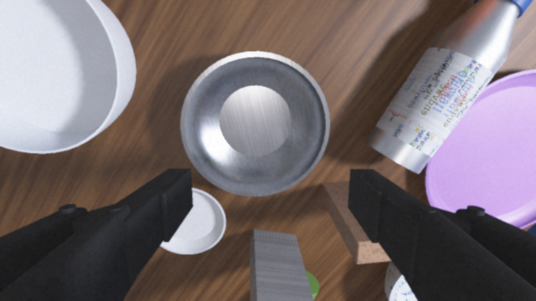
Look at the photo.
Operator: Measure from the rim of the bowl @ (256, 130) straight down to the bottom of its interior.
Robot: 0.025 m.
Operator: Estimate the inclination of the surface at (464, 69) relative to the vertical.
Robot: 68°.
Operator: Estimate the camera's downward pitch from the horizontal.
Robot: 70°.
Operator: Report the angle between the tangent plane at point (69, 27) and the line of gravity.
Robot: 90°.
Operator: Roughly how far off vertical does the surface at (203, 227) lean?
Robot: 90°.
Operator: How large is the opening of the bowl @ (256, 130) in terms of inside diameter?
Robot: 0.102 m.
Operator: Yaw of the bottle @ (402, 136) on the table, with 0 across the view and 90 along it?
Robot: 61°.
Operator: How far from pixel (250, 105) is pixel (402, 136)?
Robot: 0.114 m.
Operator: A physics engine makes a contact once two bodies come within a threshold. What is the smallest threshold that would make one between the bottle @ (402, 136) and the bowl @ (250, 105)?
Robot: 0.034 m.
